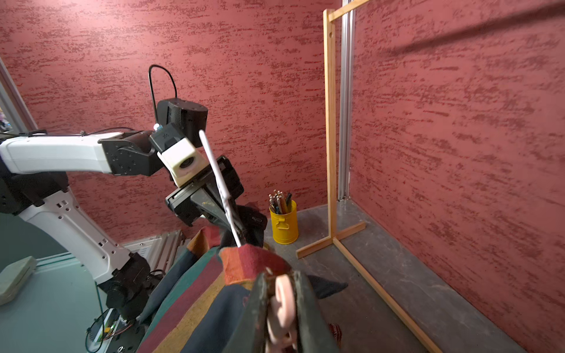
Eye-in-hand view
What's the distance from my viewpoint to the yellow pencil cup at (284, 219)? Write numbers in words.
twenty-five inches
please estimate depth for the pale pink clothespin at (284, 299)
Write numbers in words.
three inches
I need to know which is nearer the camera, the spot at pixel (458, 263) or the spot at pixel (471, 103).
the spot at pixel (471, 103)
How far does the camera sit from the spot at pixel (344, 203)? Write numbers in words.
thirty-four inches
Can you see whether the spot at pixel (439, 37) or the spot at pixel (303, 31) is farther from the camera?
the spot at pixel (303, 31)
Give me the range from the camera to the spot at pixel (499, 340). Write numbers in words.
fifteen inches
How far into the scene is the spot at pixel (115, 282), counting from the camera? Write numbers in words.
seventeen inches
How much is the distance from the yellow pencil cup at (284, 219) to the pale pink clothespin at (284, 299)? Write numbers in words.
twenty-two inches
